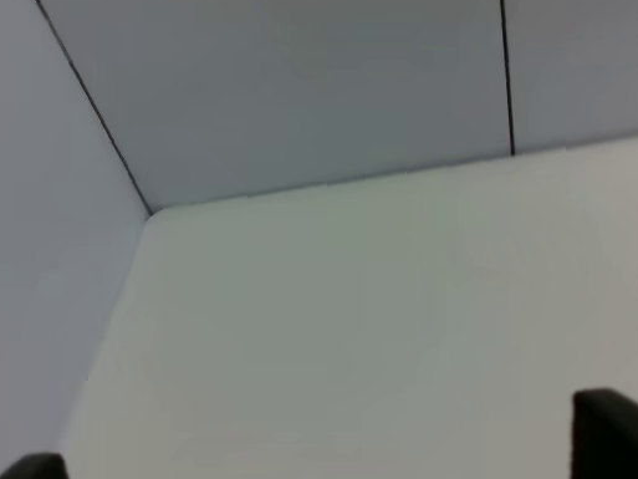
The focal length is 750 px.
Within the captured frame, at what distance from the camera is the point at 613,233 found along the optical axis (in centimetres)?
69.7

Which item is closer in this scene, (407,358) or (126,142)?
(407,358)

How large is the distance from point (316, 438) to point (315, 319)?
0.132 meters

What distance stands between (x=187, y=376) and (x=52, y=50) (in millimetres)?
334

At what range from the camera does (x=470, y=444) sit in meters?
0.561

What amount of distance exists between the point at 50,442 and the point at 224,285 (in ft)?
0.718

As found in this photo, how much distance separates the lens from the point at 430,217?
771 millimetres

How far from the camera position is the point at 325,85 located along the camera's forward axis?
0.761 metres

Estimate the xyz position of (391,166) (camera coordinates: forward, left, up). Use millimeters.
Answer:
(825, -79, 80)

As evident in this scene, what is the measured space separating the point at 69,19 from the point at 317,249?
12.71 inches

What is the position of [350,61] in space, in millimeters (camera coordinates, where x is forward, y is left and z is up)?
(743, -31, 175)

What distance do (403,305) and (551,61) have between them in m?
0.281

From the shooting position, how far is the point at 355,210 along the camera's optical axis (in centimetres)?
80.4

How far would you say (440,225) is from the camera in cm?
75.8

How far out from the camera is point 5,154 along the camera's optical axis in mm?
621

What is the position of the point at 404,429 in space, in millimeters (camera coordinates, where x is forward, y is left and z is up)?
(582, -66, -147)

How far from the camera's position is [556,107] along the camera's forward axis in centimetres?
77.0

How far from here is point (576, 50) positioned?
2.388 ft

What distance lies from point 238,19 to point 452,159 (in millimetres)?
271
